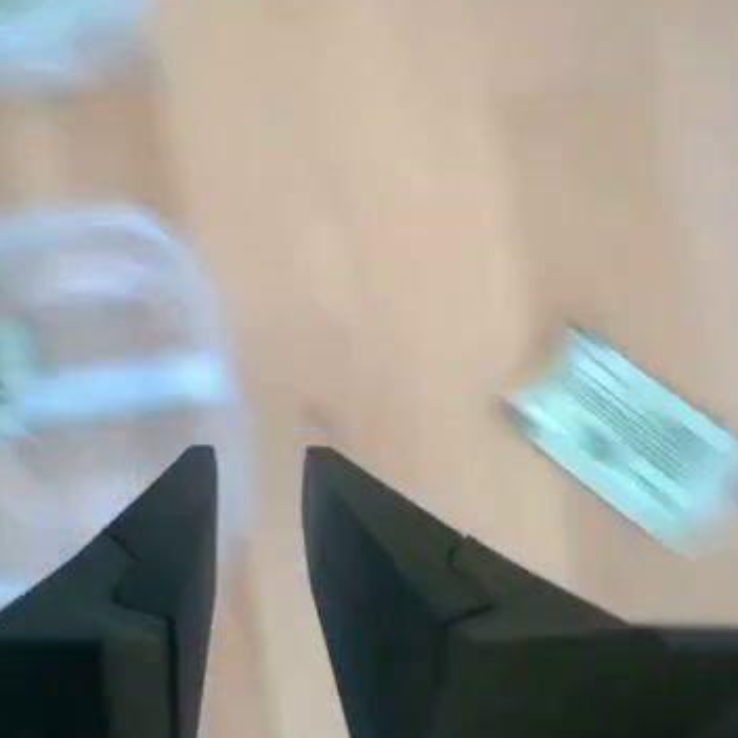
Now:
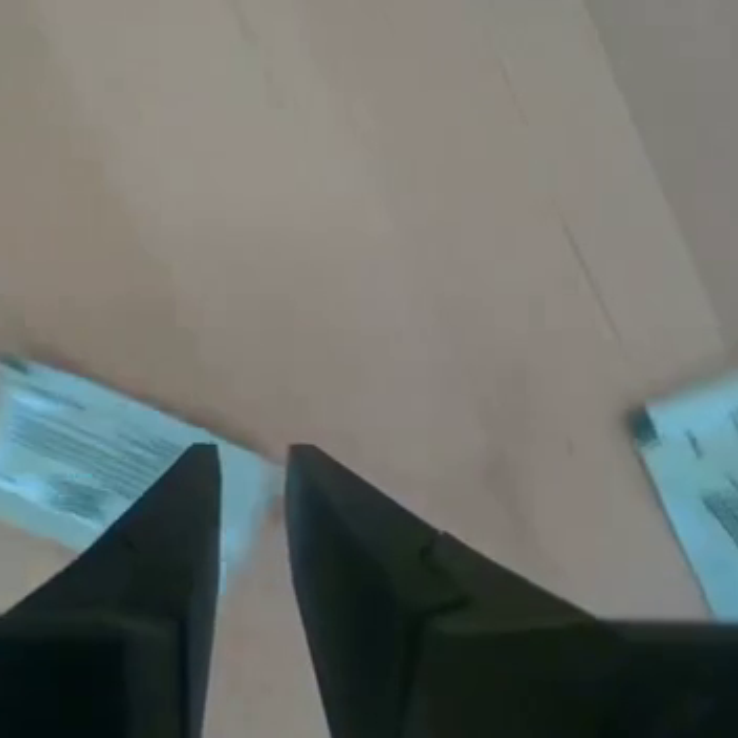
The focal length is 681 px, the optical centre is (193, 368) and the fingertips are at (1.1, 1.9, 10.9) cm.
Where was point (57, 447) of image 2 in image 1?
[595, 402]
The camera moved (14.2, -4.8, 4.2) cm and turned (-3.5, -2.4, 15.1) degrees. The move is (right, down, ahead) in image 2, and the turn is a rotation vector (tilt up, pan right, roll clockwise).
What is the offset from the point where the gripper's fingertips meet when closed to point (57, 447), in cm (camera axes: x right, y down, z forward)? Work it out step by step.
Same point in image 1: (595, 402)
Lens distortion: small
With the camera's turn undone = (595, 402) rotated by (3.5, 2.4, -15.1) degrees = (625, 248)
Shift in x = 625 - 57 = 568 px
Pixels from centre = 625 - 193 = 432 px
Depth = (focal length × move right - pixels from centre × move ahead) / shift = (681 × 14.2 - 432 × 4.2) / 568 = (9670.2 - 1814.4) / 568 = 7855.8 / 568 = 13.8 cm
Right of the camera = (x - centre x) × depth / focal length = (57 - 193) × 13.8 / 681 = -2.8 cm
Down from the camera = (y - centre y) × depth / focal length = (447 - 368) × 13.8 / 681 = 1.6 cm
Offset = (right, down, depth) - fingertips = (-2.8, 1.6, 13.8) - (1.1, 1.9, 10.9) = (-3.9, -0.3, 2.9) cm
Between the fingers? no
